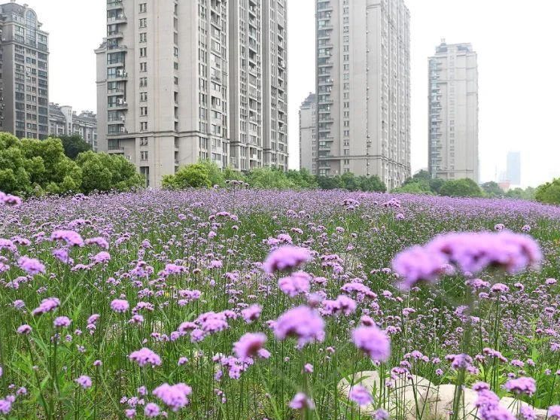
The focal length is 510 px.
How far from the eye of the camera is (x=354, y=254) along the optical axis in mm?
8482

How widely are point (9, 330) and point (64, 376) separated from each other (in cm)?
120

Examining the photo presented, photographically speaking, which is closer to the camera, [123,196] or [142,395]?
[142,395]

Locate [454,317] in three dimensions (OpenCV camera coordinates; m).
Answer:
(2.35, 1.46, 6.99)

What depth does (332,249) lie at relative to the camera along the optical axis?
797 centimetres

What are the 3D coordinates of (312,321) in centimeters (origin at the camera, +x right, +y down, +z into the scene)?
(7, 26, 116)

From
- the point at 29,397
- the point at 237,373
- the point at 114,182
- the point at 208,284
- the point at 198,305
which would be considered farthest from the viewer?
the point at 114,182

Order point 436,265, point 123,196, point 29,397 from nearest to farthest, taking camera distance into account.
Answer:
point 436,265 < point 29,397 < point 123,196

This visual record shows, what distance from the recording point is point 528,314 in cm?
703

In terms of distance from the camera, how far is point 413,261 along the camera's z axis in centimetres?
106

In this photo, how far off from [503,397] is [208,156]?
6519 cm

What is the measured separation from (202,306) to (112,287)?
96 centimetres

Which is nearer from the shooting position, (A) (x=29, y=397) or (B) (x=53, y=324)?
(B) (x=53, y=324)

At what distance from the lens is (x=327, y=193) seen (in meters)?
16.0

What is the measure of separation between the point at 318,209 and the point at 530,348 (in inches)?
254

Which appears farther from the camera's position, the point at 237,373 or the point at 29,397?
the point at 29,397

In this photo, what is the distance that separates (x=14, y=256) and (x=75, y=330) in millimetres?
1784

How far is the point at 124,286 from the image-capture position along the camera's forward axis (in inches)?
188

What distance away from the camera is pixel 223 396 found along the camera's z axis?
286 cm

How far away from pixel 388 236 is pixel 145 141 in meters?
60.8

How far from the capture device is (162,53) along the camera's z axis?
212ft

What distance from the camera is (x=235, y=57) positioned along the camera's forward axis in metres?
77.8

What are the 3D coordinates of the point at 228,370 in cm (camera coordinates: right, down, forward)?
(-27, 82, 257)
